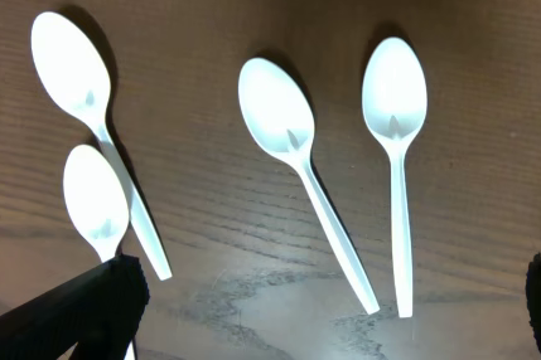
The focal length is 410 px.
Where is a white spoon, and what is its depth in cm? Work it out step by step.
Pixel: (93, 190)
Endpoints: (68, 211), (123, 193)
Span in pixels = sqrt((123 - 68)^2 + (211 - 193)^2) = 58 px
Physical span ≈ 3.5 cm
Depth = focal length * physical span / span in pixels = 410 * 3.5 / 58 = 24.7 cm
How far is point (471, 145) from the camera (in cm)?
24.8
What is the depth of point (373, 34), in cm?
24.4
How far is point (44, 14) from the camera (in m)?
0.23
